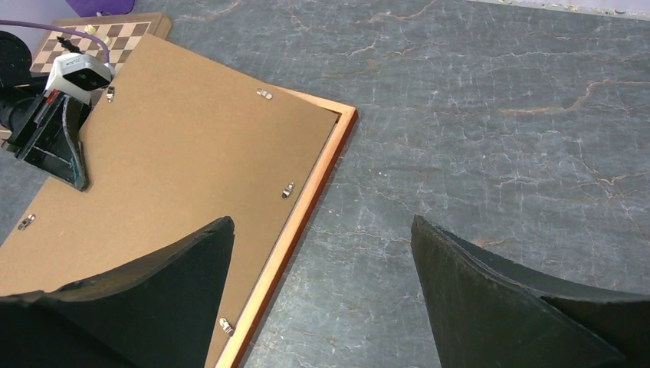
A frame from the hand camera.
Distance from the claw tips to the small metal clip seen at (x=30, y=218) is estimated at 44.6 cm.
